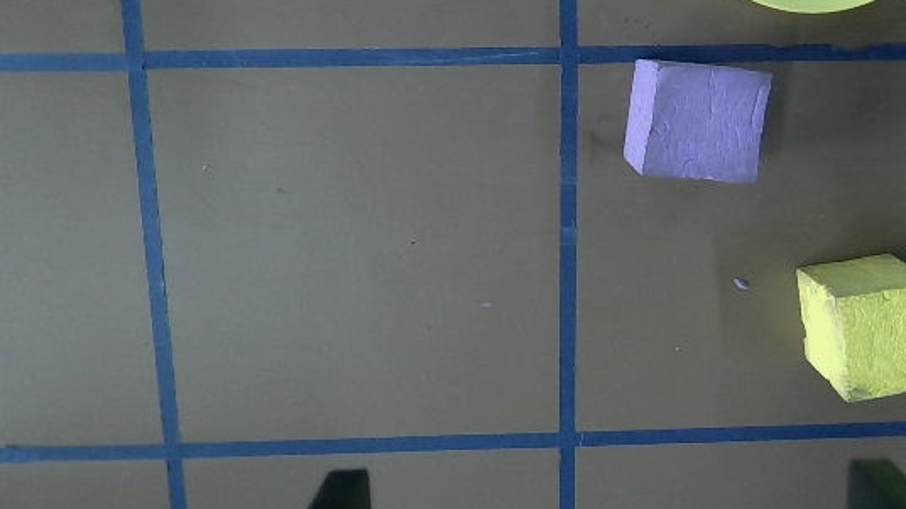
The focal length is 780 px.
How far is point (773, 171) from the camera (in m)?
0.47
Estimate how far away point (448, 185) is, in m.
0.46
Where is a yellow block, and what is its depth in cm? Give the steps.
Position in the image: (869, 310)
Edge pixels: (863, 259), (882, 394)
Size in the image = √((882 − 863)² + (394 − 259)²) = 136 px
Real size ≈ 8.0 cm
Distance = focal length × real size ÷ size in the image = 780 × 8.0 ÷ 136 = 45.9 cm
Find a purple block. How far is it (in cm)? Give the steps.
Position in the image: (697, 114)
Edge pixels: (689, 178), (703, 66)
Size in the image = √((703 − 689)² + (178 − 66)²) = 113 px
Real size ≈ 5.8 cm
Distance = focal length × real size ÷ size in the image = 780 × 5.8 ÷ 113 = 40.0 cm
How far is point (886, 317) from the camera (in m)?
0.42
